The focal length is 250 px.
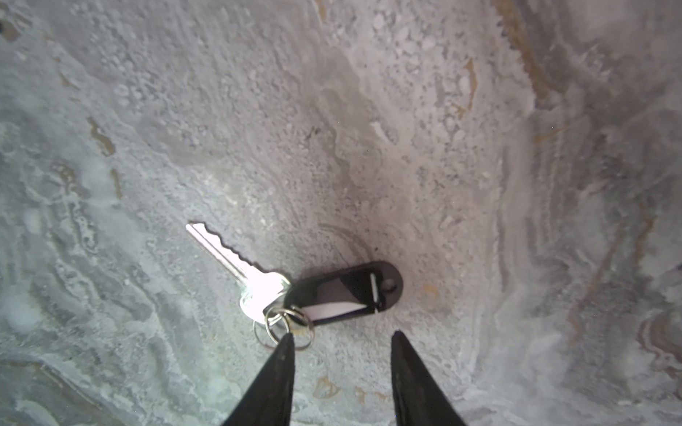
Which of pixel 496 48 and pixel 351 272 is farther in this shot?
pixel 351 272

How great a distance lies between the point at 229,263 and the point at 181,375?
71mm

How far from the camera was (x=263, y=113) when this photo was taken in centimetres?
7.9

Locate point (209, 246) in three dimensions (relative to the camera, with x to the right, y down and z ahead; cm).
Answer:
(-5.2, 1.2, 9.8)

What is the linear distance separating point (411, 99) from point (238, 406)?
94 mm

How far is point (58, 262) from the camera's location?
100mm

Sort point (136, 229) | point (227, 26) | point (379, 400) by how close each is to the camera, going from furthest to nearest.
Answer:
point (379, 400)
point (136, 229)
point (227, 26)

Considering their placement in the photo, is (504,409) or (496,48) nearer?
(496,48)

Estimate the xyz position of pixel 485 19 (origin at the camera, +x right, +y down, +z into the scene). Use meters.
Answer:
(0.042, -0.053, 0.070)

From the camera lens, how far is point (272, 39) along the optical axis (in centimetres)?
7.2

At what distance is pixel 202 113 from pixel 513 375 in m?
0.179

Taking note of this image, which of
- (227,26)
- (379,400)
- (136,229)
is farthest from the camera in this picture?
(379,400)

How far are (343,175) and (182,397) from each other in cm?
14.0

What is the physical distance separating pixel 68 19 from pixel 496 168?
14.0 cm

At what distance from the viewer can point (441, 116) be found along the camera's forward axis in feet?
0.263

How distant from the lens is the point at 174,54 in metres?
0.073

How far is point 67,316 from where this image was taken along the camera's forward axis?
4.33 inches

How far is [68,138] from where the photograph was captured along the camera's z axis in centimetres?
8.2

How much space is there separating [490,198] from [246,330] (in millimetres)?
116

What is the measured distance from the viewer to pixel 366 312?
10.7 cm

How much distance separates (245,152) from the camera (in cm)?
8.4

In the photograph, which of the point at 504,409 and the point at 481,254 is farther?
the point at 504,409

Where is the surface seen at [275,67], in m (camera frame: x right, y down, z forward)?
(-0.020, -0.042, 0.074)
